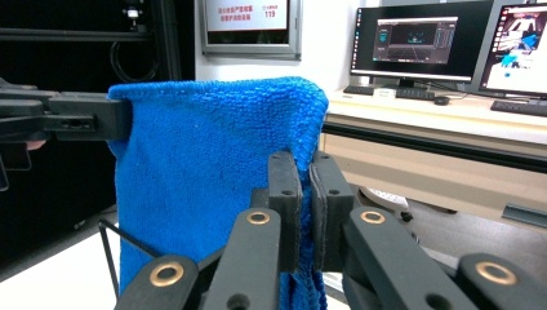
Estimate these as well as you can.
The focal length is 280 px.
1. Find the distance between the surface at 521,79 and the camera. In m, please.
1.2 m.
2. So how far away from us is the surface at 92,206 in this picture (m)?
1.5 m.
3. Not the pixel distance, the real one: how far is the surface at 92,206 from the surface at 283,118 (m)?
1.8 m.
4. Now determine: the surface at 283,118 or the surface at 106,23, which is farther from the camera?
The surface at 106,23.
5. What's nearer the camera in this picture, the surface at 159,233 or the surface at 129,21?
The surface at 159,233.
6. How far away does the surface at 323,36 sit from the point where this was shot (m)?
1.4 m.
7. Could you tell me how far apart the surface at 323,36 and the surface at 106,23 really are (m)?
1.0 m.
8. Length of the straight line joining the surface at 129,21 and the surface at 159,233 (m)?
1.5 m.
